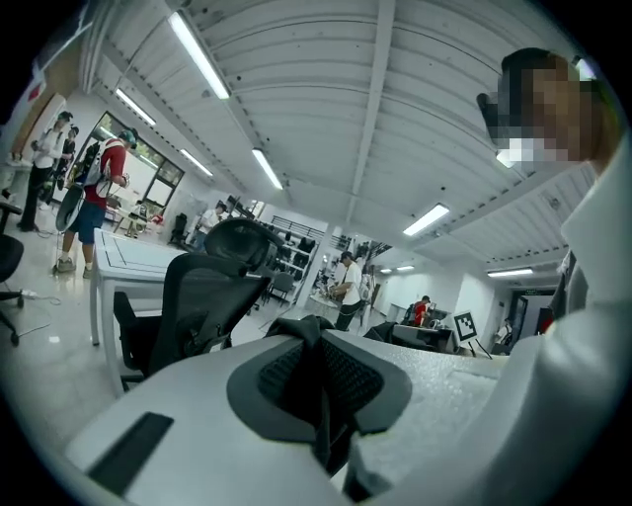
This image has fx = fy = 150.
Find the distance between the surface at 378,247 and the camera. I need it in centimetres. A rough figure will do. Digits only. 537
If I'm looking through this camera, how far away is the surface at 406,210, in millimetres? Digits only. 2720
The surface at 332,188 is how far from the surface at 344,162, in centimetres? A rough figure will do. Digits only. 77
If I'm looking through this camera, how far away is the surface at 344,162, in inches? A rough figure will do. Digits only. 88
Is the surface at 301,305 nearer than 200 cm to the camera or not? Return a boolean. false
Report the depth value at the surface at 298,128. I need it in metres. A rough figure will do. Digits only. 1.83
